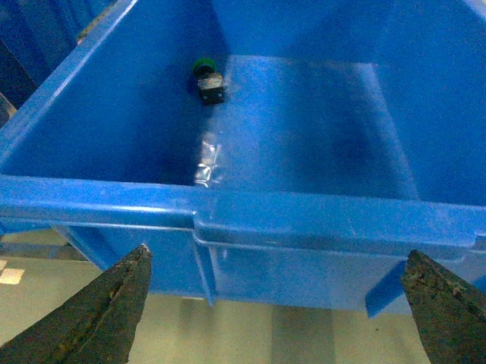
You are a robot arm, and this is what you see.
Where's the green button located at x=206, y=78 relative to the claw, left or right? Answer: Left.
